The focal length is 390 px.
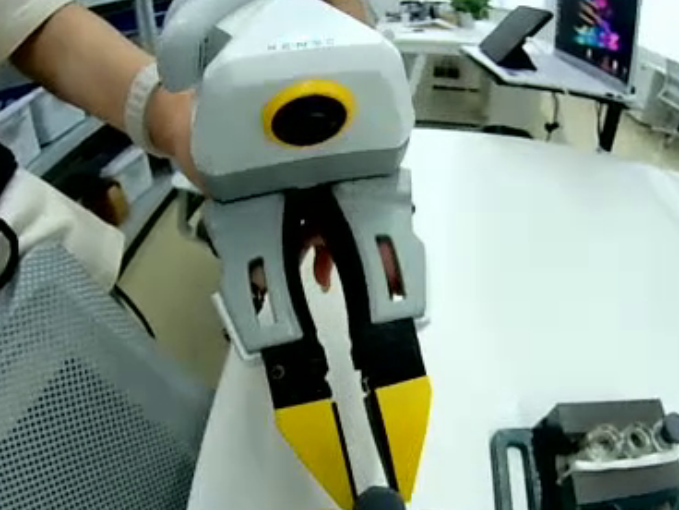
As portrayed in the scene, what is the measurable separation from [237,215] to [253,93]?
0.058 meters

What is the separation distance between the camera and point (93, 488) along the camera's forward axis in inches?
6.53

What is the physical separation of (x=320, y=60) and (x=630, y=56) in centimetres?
71.8

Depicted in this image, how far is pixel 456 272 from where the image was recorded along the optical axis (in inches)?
13.01

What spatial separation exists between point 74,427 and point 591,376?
34.9 cm

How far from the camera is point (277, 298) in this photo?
0.456 ft

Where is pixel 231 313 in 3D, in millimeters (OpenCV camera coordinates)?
(-39, 20, 136)

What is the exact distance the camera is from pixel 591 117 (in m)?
2.924

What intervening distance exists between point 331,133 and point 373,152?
0.82 inches

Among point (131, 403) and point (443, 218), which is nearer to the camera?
point (131, 403)

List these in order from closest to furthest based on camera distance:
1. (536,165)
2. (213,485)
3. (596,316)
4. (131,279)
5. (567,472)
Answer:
(567,472) → (213,485) → (596,316) → (536,165) → (131,279)

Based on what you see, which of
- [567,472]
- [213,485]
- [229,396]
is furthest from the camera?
[229,396]

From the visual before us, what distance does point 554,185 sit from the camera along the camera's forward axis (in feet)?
1.496

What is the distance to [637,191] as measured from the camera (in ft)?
1.512

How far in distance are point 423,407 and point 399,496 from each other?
0.033 meters

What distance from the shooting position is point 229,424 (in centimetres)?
23.2

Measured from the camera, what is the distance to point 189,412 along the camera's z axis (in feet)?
0.784

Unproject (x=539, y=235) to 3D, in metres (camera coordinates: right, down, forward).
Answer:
(0.205, -0.027, 0.369)

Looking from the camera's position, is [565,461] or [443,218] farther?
[443,218]

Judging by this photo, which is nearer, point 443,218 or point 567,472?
point 567,472

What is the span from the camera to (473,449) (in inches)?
8.05

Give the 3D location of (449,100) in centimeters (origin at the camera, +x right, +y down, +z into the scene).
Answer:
(93.3, -140.9, 321.6)

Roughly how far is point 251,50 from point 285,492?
0.215 m
